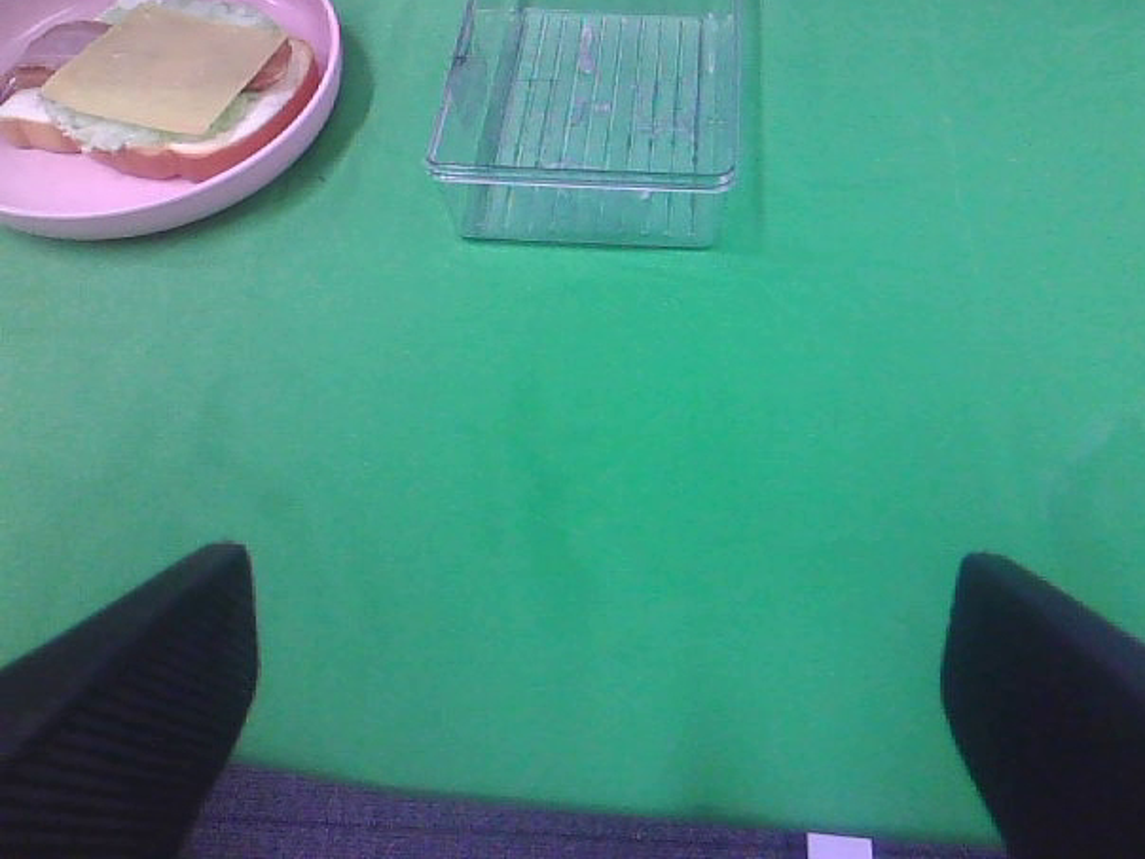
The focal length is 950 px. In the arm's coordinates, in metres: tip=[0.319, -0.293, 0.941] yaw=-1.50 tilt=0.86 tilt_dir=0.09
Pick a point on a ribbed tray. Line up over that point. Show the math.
Ribbed tray: at (586, 118)
Where the gripper would land: (609, 781)
Error right in the image ≈ -0.008 m
Error up in the image ≈ 0.304 m
Image right, in the arm's axes = (cos(yaw), sin(yaw)) = (cos(-1.50), sin(-1.50)) = (0.071, -0.997)
Image up, in the arm's axes = (-sin(yaw), cos(yaw)) = (0.997, 0.071)
Move = error right × image right + error up × image up = -0.008 × (0.071, -0.997) + 0.304 × (0.997, 0.071) = (0.303, 0.030) m
New position = tip + move = (0.319, -0.293) + (0.303, 0.030) = (0.622, -0.263) m
Length of the move = √(0.303² + 0.030²) = 0.304 m
Lined up before the move (within 0.02 m)? 0.304 ≥ 0.02, so no
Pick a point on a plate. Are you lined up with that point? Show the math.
Plate: at (190, 203)
Where the gripper would land: (609, 781)
Error right in the image ≈ -0.182 m
Error up in the image ≈ 0.236 m
Image right, in the arm's axes = (cos(yaw), sin(yaw)) = (cos(-1.50), sin(-1.50)) = (0.071, -0.997)
Image up, in the arm's axes = (-sin(yaw), cos(yaw)) = (0.997, 0.071)
Move = error right × image right + error up × image up = -0.182 × (0.071, -0.997) + 0.236 × (0.997, 0.071) = (0.222, 0.198) m
New position = tip + move = (0.319, -0.293) + (0.222, 0.198) = (0.541, -0.095) m
Length of the move = √(0.222² + 0.198²) = 0.297 m
Lined up (within 0.02 m)? 0.297 ≥ 0.02, so no
